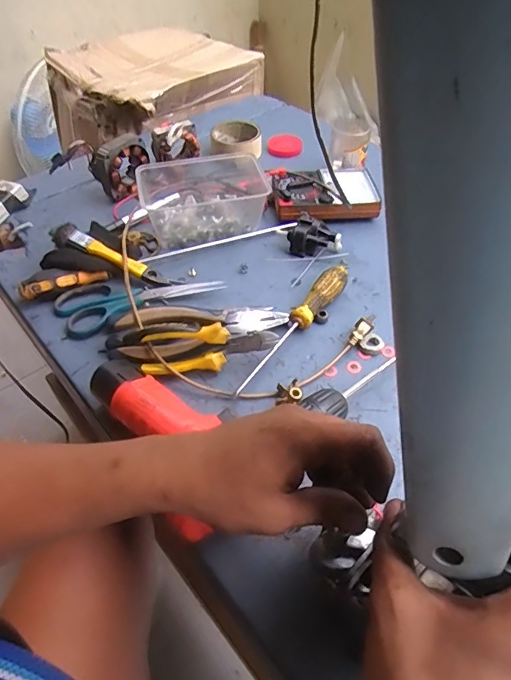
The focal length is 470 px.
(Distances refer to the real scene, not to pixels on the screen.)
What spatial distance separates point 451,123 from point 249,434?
198mm

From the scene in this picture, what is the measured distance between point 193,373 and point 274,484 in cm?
24.3

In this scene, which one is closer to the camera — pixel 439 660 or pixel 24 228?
pixel 439 660

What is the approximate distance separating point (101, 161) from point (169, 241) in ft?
0.54

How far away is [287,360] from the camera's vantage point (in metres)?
0.52

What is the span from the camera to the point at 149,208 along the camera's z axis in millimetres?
679

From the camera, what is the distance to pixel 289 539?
15.45 inches

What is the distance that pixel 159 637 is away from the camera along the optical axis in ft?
3.02

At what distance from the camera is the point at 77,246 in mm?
591

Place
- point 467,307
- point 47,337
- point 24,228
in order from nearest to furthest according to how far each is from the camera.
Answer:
point 467,307
point 47,337
point 24,228

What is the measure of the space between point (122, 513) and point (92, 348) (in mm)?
281

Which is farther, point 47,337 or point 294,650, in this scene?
point 47,337

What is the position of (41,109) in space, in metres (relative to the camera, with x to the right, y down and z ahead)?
(-0.644, -0.696, 1.404)

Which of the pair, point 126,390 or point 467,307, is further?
point 126,390

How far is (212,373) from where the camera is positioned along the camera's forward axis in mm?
505

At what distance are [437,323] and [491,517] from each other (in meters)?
0.11

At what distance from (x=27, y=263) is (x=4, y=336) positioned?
37.82 inches

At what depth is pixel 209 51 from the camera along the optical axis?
1.08 meters

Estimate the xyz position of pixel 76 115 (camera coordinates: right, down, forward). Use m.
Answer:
(-0.379, -0.476, 0.988)

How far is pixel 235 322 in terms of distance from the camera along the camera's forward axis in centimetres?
52.9

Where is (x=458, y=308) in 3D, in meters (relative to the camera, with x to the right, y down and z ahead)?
(0.075, -0.012, 0.172)

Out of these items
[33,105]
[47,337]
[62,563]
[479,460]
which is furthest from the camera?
[33,105]

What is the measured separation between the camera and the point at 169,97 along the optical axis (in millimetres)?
922
